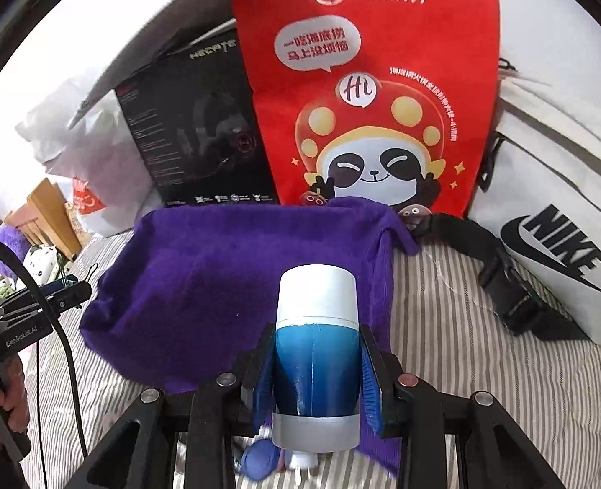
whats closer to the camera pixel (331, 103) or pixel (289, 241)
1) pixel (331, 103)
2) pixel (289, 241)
1
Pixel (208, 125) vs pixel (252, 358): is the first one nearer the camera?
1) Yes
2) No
2
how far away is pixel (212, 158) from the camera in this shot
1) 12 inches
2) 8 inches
1
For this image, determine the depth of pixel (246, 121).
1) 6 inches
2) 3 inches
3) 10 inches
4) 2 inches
3
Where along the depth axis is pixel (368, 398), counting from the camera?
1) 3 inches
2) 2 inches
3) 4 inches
1
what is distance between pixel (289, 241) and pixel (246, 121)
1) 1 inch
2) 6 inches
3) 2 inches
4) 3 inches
2
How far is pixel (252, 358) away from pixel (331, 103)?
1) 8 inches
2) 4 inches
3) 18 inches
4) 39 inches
1
